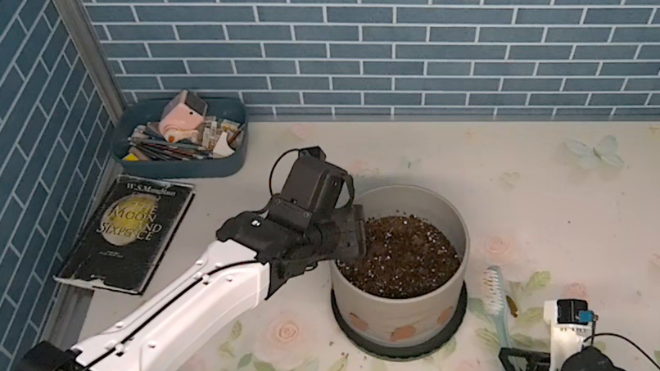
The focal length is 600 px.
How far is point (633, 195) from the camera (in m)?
1.128
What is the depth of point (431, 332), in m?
0.877
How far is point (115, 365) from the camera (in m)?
0.451
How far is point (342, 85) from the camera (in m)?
1.208
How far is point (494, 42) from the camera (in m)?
1.128
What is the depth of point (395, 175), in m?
1.131
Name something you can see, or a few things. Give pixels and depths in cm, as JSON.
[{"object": "black book gold cover", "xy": [124, 243], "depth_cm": 101.9}, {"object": "teal stationery tray", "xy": [158, 139], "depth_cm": 115.0}]
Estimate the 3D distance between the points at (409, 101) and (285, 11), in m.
0.318
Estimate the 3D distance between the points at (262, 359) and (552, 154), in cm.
66.6
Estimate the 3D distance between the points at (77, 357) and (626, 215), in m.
0.931
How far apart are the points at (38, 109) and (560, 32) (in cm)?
90.3
